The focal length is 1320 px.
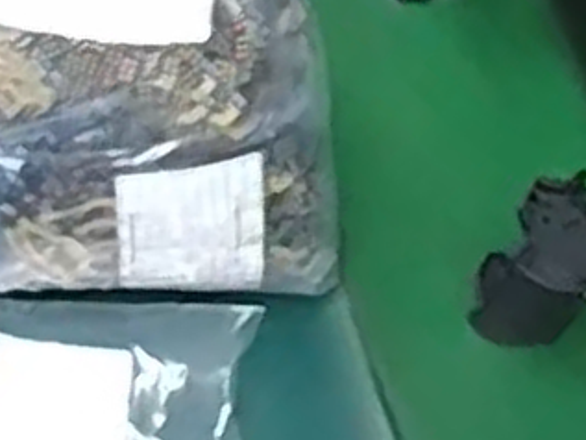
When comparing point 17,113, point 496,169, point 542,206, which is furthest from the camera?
point 496,169

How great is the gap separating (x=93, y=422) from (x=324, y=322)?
91 mm

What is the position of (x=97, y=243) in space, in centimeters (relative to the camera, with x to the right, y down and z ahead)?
(-6.5, 0.8, 43.4)

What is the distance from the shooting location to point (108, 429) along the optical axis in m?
0.45

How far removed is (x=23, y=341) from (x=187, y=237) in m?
0.08

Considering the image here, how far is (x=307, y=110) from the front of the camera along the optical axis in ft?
1.46

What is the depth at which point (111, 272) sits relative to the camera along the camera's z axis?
0.46 metres

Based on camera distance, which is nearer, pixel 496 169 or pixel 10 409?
pixel 10 409

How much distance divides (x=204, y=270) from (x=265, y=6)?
0.304 ft

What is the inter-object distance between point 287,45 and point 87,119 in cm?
7.6

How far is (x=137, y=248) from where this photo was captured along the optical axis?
43.8 cm

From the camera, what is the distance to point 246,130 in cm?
42.6

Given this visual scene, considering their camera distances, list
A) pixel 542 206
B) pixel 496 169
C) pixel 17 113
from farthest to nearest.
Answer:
pixel 496 169
pixel 542 206
pixel 17 113

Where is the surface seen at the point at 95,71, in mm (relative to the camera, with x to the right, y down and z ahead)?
(-60, -45, 397)

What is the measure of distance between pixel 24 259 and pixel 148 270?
0.138 feet

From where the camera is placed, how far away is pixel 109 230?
43.2 cm

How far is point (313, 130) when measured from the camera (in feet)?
1.47

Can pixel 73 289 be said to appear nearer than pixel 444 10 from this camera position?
Yes

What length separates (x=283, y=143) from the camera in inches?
17.22

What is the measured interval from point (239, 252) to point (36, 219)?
71 mm

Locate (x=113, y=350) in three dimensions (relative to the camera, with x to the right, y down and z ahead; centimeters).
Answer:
(-6.4, 4.7, 46.9)

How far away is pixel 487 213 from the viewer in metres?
0.53
